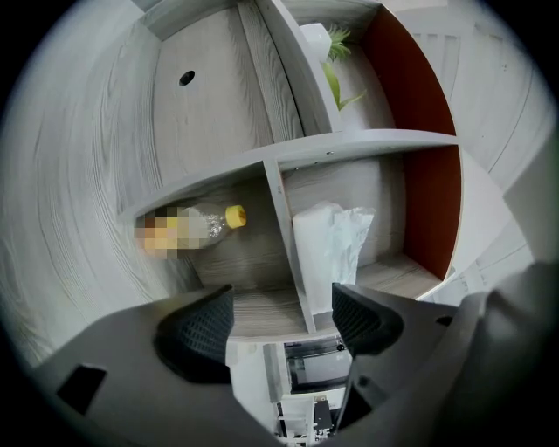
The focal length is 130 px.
[request] The yellow cap at (236, 216) further away than the point at (327, 106)?
[reply] yes
[request] Which lies at the greater depth: the point at (212, 188) or the point at (360, 273)?
[reply] the point at (360, 273)
[request] Give me the range from the camera to the point at (268, 268). (in centimeters)
[reply] 28.7 centimetres
[request] At what distance from the camera does the point at (254, 343) appear? (in centimeters)
[reply] 17.1 centimetres
[request] Which object, the point at (244, 237) or the point at (317, 253), has more distance to the camera?
[reply] the point at (244, 237)
